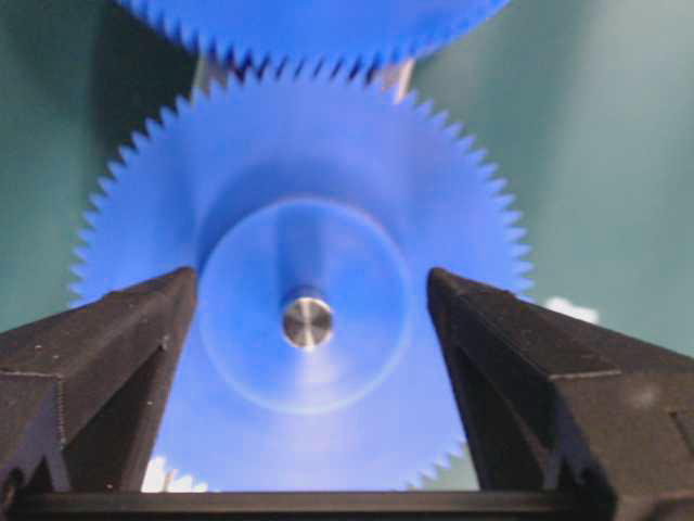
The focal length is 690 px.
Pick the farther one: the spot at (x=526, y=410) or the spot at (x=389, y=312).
the spot at (x=389, y=312)

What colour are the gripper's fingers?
Black or dark grey

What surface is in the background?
A plain dark green surface

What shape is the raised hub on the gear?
Round

